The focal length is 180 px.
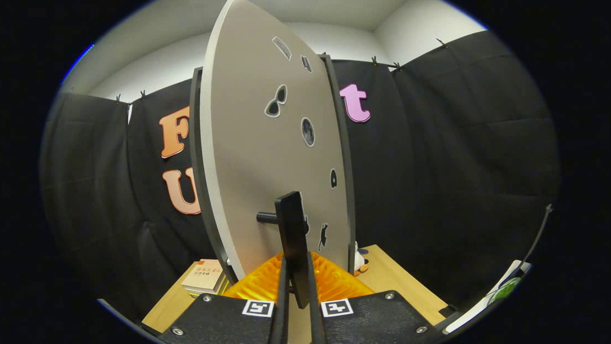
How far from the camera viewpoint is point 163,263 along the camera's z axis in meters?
0.668

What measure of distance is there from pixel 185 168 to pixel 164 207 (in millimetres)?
290

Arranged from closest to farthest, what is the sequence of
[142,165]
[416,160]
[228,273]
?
[228,273] < [142,165] < [416,160]

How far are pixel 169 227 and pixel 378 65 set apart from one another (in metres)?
1.654

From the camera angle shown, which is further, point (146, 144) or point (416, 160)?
point (416, 160)

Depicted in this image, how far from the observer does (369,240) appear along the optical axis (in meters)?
0.948

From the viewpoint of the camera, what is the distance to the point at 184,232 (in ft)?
2.460

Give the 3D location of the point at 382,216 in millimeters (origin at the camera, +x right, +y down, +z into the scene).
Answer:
(444, 290, 942)

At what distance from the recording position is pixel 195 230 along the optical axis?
0.756 m

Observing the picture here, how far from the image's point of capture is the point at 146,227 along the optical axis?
673 millimetres

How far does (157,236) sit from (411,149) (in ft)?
5.222

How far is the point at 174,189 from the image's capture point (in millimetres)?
735

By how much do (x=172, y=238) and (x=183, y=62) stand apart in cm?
128.9

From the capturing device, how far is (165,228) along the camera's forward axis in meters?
0.726

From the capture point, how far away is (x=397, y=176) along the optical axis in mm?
931

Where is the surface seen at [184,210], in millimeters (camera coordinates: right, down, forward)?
(-609, 217, 746)

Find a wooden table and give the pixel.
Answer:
[396,282]

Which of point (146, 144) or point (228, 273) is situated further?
point (146, 144)
